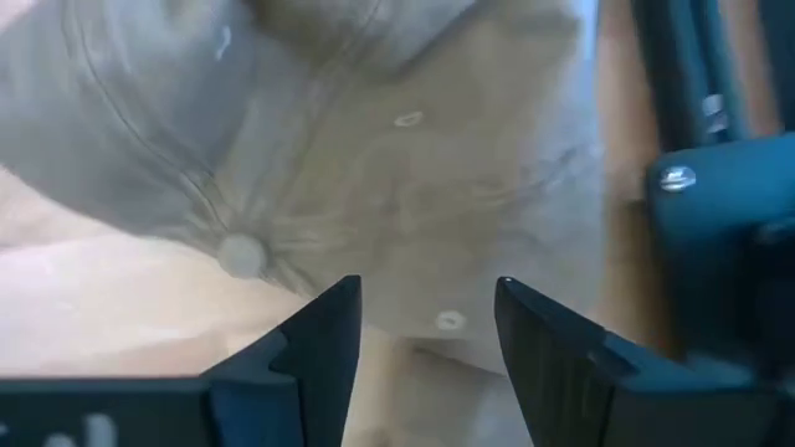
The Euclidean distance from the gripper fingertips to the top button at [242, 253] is 3 inches.
